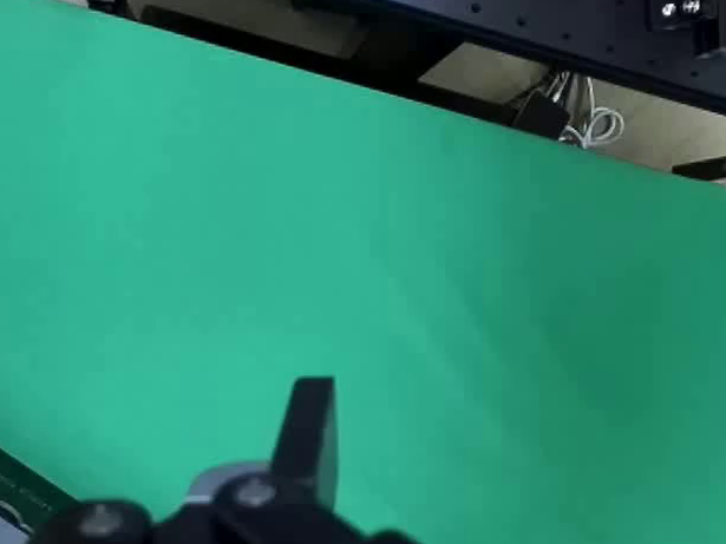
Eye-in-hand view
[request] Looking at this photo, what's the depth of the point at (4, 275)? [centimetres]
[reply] 49.7
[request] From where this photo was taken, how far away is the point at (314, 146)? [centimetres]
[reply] 52.0
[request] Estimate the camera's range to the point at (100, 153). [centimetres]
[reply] 50.2
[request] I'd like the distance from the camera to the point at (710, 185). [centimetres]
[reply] 55.9
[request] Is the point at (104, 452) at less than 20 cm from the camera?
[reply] no
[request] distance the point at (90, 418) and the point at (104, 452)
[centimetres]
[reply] 2.2
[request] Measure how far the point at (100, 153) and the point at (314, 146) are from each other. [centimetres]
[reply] 12.1
